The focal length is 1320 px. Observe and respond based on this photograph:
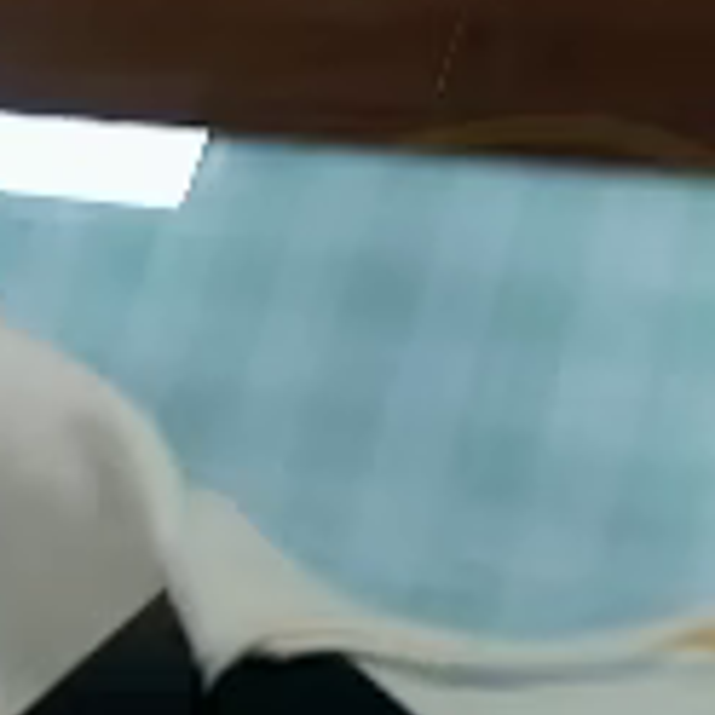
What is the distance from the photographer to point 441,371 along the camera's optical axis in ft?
2.037

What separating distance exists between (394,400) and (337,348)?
0.039 metres

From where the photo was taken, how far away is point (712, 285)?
0.609 m

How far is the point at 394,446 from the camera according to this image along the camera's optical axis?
616mm

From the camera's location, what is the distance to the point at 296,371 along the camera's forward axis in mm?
639

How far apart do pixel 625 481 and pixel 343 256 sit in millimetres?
172

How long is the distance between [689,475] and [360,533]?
0.144 m

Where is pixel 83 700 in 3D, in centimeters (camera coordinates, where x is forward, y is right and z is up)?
(14.3, -3.0, -3.8)

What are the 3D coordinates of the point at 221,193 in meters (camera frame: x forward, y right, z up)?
(0.684, -0.070, 0.086)

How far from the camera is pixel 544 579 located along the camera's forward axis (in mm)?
582

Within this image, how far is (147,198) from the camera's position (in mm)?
699

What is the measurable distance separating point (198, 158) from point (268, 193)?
0.051m

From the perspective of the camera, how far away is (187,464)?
634mm

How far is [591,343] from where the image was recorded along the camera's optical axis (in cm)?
60.8

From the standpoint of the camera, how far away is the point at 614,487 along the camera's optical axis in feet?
1.928

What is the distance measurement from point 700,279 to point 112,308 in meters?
0.284

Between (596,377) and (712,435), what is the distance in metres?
0.054

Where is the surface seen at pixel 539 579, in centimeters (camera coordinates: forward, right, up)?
(58.3, 7.7, -9.6)
